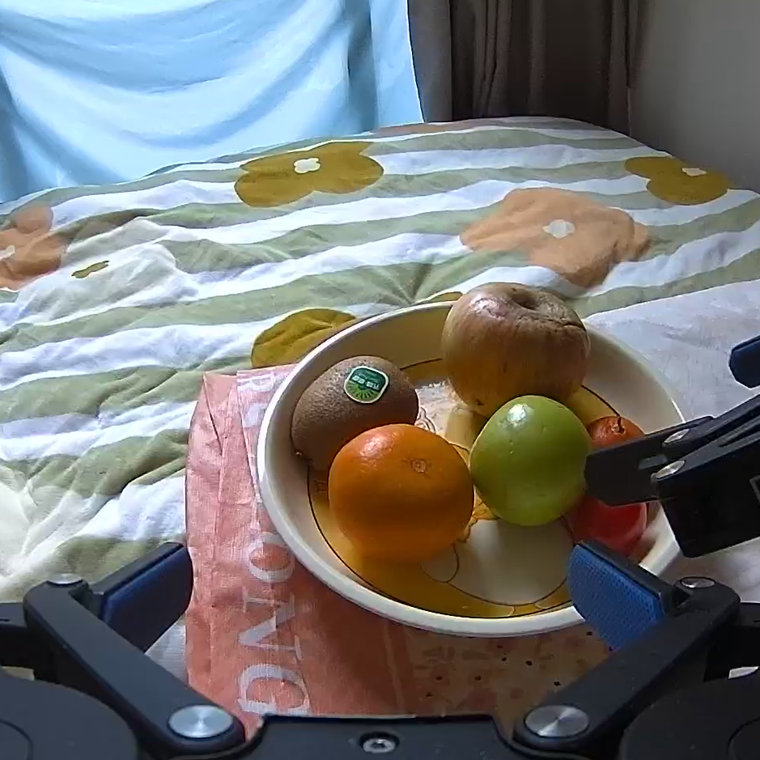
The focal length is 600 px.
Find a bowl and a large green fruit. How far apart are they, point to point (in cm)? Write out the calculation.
Bowl: pixel (502, 581), depth ≈ 23.5 cm
Large green fruit: pixel (528, 453), depth ≈ 22.7 cm
Difference in the image plane ≈ 5.3 cm
Depth difference = 23.5 − 22.7 = 0.8 cm
Total distance = √(difference in the image plane² + depth difference²) = √(5.3² + 0.8²) = 5.4 cm
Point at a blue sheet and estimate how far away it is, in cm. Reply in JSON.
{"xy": [119, 58], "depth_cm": 117.3}
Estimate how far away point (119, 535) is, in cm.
49.1
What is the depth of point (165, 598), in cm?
12.5
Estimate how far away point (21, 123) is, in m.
1.18
